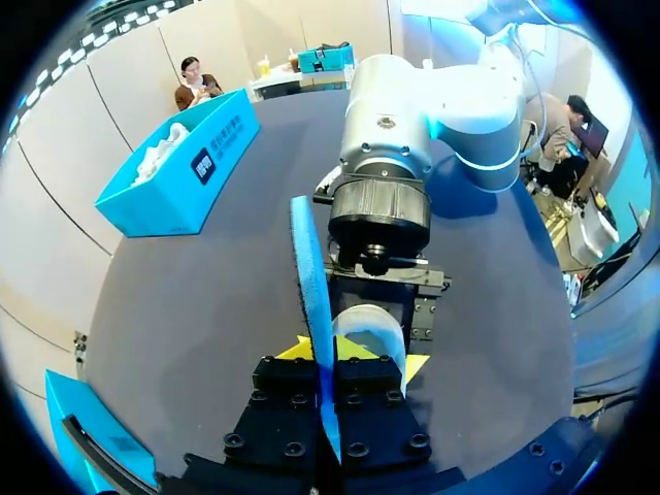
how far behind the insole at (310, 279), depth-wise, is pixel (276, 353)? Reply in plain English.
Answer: Something like 14.2 cm.
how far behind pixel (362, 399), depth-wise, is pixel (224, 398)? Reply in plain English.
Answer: Something like 13.2 cm.
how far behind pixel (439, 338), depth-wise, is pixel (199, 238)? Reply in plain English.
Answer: Something like 12.5 cm.
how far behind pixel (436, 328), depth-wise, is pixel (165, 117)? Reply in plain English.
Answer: Something like 114.2 cm.
